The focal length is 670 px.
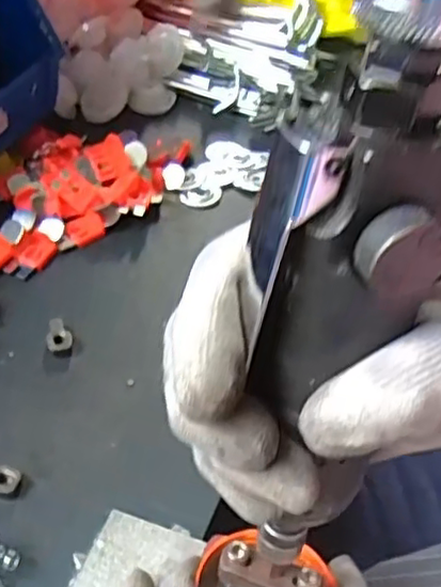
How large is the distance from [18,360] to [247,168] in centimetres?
29.6

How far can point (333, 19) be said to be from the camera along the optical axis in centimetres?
80.8

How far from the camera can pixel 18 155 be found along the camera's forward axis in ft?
2.05

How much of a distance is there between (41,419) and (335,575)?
214 millimetres

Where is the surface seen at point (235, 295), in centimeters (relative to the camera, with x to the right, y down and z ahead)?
(0.3, 0.1, 17.2)

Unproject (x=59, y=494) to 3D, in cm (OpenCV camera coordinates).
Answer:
(-9.5, 11.8, 37.6)

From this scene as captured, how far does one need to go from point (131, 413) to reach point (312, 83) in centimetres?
45.8

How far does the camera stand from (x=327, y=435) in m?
0.17

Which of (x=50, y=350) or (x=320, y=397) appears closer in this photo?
(x=320, y=397)

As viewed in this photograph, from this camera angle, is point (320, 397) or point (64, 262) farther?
point (64, 262)

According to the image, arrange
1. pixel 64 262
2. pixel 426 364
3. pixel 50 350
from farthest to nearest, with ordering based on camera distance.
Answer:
pixel 64 262 → pixel 50 350 → pixel 426 364

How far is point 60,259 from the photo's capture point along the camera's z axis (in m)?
0.53

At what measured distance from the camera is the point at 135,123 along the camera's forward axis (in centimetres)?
69.9

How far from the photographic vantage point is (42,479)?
1.251ft

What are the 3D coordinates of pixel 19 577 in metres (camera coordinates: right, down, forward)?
(-0.108, 0.152, 0.335)

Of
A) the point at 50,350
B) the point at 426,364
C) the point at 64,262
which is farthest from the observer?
the point at 64,262

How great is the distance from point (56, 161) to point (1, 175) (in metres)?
0.05

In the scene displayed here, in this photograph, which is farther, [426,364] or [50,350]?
[50,350]

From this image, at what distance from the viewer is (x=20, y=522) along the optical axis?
35.8cm

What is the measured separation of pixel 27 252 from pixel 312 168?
1.367ft

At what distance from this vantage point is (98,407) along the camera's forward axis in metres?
0.43

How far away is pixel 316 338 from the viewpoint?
0.17 m

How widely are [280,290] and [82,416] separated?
0.29 metres
